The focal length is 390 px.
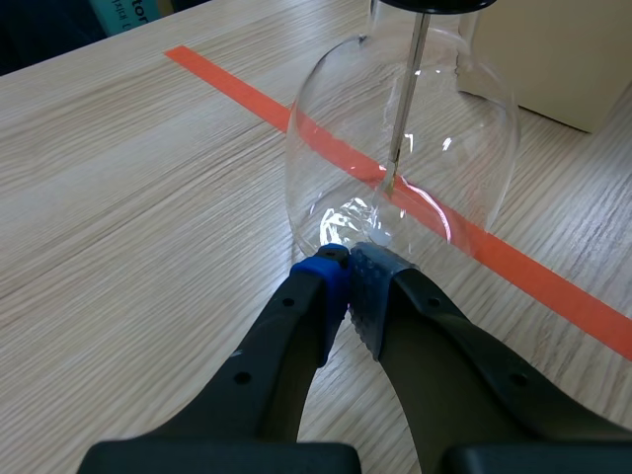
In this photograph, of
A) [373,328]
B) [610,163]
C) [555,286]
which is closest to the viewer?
[373,328]

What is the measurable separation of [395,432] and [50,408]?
0.134 metres

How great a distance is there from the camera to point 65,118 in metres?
0.262

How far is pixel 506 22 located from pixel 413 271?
20.8 centimetres

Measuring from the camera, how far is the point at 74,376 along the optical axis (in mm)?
158

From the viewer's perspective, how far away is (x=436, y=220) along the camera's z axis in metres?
0.202

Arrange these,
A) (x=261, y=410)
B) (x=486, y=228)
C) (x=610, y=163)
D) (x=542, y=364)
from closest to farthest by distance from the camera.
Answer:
(x=261, y=410)
(x=542, y=364)
(x=486, y=228)
(x=610, y=163)

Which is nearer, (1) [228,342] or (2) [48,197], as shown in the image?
(1) [228,342]

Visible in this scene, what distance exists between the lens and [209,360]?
0.161 meters

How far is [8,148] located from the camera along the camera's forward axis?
0.245 meters

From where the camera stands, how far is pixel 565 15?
218 mm

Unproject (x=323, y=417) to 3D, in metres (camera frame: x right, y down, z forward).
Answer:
(0.002, 0.066, 0.147)

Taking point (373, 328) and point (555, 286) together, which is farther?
point (555, 286)

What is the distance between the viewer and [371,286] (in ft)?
0.417

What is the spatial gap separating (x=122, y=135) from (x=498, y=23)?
24.9cm

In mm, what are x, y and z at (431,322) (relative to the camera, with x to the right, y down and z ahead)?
(28, 20, 98)

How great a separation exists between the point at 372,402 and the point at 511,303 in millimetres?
78

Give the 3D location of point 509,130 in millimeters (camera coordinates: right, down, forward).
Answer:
(121, -73, 247)

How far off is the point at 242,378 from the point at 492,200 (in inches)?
7.01

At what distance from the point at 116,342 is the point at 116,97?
0.193m

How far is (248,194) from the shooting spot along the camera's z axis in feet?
0.710

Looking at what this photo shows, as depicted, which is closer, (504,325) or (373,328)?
(373,328)

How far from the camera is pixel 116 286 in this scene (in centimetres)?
18.3
